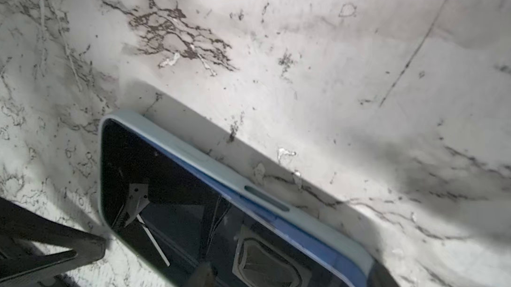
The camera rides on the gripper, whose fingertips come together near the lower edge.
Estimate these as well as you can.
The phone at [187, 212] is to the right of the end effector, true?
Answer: no
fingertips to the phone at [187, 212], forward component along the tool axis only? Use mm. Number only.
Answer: 57
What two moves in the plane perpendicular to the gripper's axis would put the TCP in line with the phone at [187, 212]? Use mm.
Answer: left 50, down 29
